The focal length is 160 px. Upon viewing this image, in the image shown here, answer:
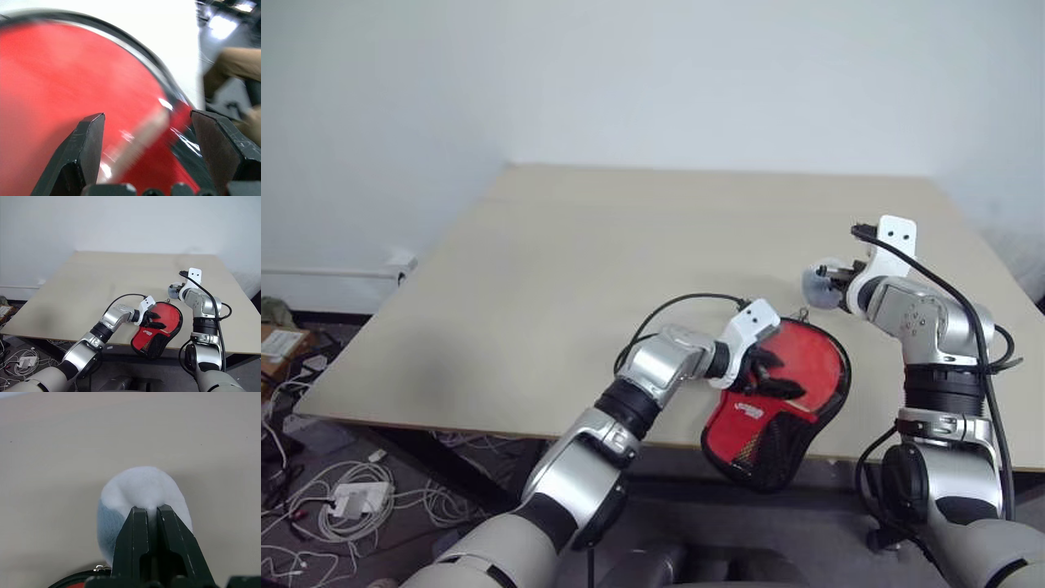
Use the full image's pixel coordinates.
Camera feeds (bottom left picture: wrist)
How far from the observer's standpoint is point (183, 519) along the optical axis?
0.337 feet

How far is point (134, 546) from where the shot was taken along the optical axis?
62 mm

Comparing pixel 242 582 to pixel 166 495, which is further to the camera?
pixel 166 495

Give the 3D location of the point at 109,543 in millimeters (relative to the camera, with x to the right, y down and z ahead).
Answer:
(-12, 32, 96)

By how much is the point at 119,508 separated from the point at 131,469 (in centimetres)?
2.9

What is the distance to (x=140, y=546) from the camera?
6.2cm

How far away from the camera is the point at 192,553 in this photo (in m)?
0.061

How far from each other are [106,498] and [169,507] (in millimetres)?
39

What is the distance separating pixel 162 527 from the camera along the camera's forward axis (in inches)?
2.81

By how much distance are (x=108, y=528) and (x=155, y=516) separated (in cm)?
3.0

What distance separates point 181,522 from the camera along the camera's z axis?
0.073m

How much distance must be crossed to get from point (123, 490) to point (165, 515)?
3.5cm

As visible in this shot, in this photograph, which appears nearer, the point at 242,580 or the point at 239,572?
the point at 242,580

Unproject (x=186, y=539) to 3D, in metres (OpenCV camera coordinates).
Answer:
(0.024, 0.020, 0.066)

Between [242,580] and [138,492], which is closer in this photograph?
[242,580]

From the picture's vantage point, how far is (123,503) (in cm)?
9.8

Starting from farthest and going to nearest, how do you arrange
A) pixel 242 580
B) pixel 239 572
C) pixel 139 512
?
1. pixel 239 572
2. pixel 139 512
3. pixel 242 580

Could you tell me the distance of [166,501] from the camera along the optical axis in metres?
0.098

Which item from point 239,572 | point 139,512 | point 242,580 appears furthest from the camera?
point 239,572

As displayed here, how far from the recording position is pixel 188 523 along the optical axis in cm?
10.7

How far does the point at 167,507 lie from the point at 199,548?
3.0cm

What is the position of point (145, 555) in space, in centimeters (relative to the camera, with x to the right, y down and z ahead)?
(0.7, 2.5, 6.0)
